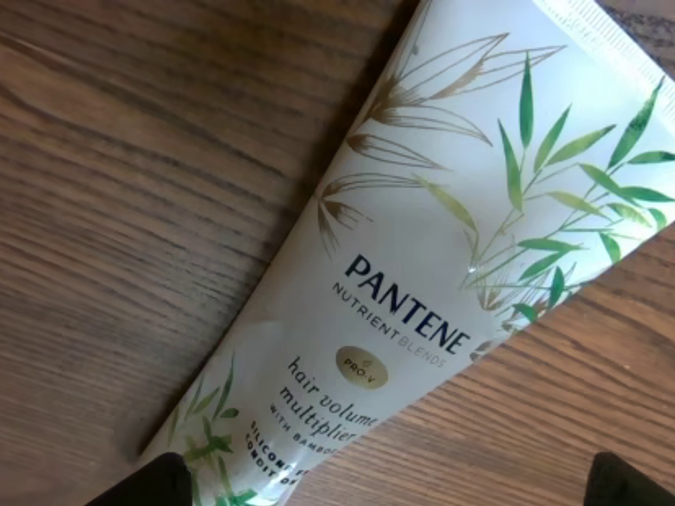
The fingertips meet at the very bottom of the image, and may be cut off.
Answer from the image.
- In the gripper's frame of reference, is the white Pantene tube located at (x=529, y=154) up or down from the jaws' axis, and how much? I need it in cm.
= up by 5.0
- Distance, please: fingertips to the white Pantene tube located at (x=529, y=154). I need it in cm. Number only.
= 7.2
